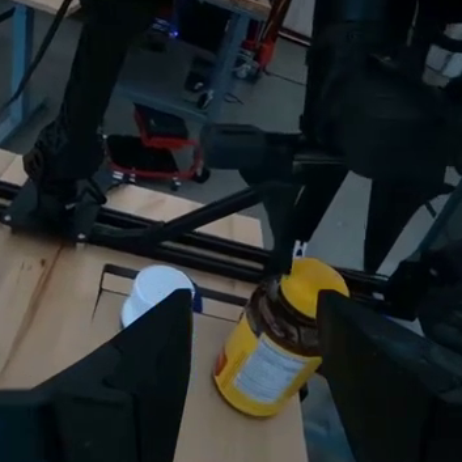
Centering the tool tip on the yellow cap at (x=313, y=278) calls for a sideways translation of 5.5 cm to the right.
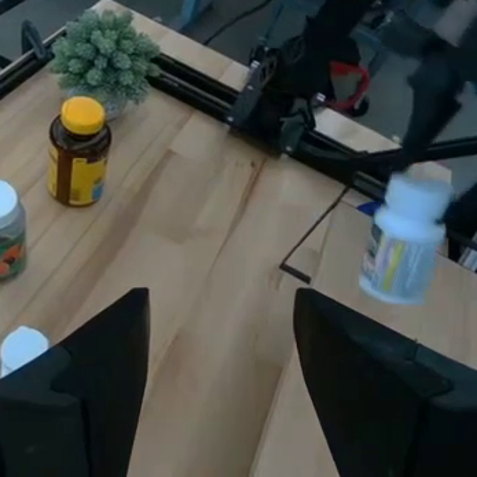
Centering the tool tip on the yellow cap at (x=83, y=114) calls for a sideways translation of 12.5 cm to the left.
